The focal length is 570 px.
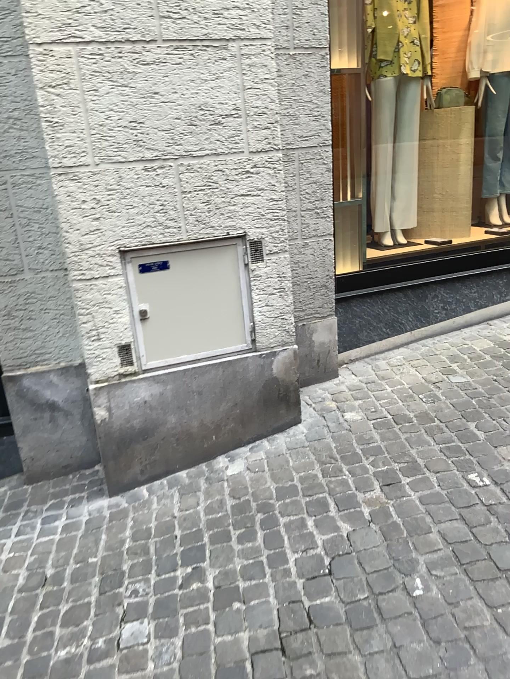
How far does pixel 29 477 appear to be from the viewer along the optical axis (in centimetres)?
282

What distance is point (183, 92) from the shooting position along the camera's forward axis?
227cm

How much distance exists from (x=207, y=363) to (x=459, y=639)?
1.44 metres

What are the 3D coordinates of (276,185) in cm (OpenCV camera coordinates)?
(10, -65, 250)

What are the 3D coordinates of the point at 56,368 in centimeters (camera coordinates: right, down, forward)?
(-93, 17, 266)

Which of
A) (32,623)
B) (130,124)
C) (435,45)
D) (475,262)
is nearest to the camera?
(32,623)

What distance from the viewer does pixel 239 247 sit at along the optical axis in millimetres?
2500

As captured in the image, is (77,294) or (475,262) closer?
(77,294)

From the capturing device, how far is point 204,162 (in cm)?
235

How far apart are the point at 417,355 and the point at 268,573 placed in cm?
178

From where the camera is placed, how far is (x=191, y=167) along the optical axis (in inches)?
92.2

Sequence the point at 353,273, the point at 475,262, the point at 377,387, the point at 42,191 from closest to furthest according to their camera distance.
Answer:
the point at 42,191 → the point at 377,387 → the point at 353,273 → the point at 475,262

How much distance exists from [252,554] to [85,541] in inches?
28.3

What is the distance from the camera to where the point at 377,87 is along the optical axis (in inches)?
137

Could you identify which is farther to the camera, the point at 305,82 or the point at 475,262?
the point at 475,262

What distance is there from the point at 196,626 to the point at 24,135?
1.99 meters

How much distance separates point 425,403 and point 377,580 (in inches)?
45.7

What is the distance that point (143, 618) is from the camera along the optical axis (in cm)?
186

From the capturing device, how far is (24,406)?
2.76 metres

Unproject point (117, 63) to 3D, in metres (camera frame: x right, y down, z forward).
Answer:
(-0.52, -1.03, 2.16)

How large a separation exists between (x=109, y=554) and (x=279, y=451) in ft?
2.82

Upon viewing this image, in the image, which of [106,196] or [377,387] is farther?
[377,387]

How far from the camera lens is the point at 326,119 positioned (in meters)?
2.82
